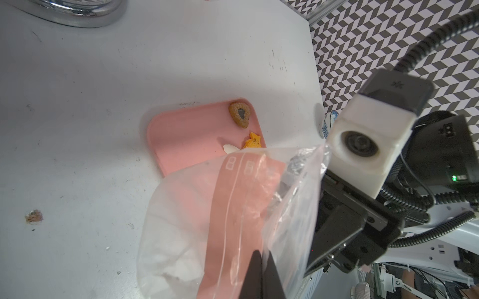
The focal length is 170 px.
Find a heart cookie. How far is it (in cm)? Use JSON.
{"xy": [239, 117], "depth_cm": 35.2}
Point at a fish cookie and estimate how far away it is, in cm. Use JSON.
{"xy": [253, 142], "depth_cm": 36.8}
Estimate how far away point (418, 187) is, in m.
0.165
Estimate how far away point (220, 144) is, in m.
0.322
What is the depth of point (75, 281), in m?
0.176
